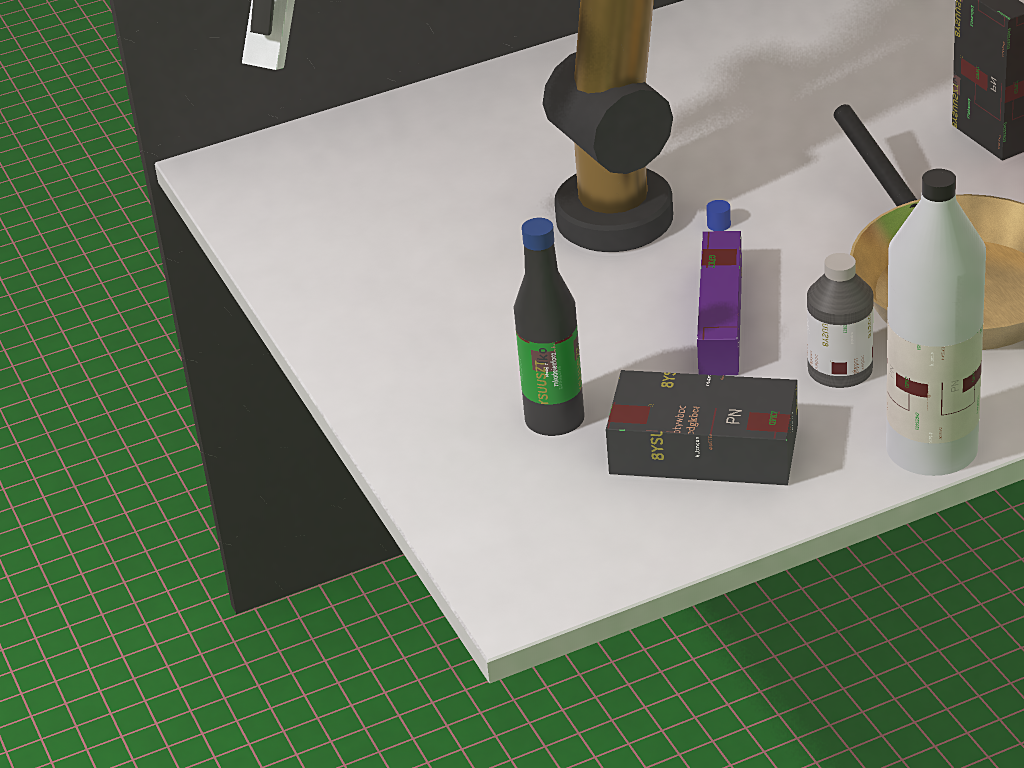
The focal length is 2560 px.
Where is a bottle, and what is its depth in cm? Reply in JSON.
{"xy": [935, 333], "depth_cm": 233.7}
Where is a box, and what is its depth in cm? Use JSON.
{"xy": [720, 303], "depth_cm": 260.7}
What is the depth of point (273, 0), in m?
2.42
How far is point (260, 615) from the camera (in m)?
3.42
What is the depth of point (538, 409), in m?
2.52
